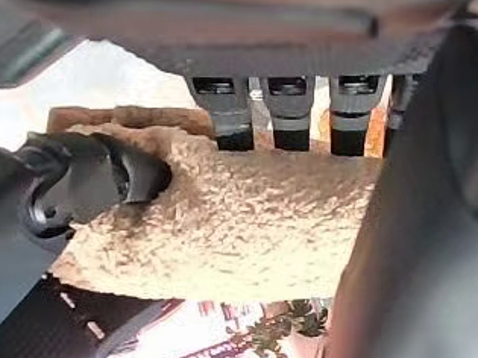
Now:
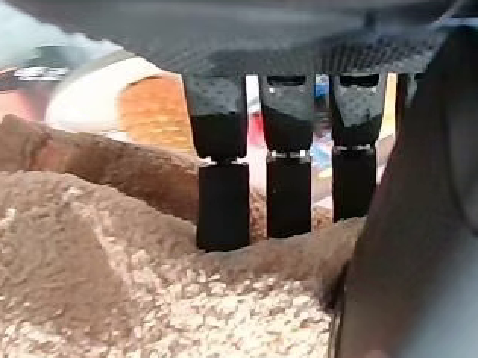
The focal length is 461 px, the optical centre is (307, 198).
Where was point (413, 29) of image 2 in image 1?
on the gripper
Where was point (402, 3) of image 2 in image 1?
on the gripper
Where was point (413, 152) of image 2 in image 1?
on the gripper
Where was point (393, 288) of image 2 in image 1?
on the gripper
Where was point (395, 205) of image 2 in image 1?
on the gripper
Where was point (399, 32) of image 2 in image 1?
on the gripper
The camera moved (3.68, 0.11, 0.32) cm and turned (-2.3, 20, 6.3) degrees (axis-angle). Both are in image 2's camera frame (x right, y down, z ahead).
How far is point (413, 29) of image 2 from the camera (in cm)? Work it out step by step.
In image 1: it moves with the camera, so can't triangulate
Estimated depth ≈ 6.8 cm
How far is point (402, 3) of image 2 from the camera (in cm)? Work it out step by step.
In image 1: it moves with the camera, so can't triangulate
Estimated depth ≈ 6.2 cm
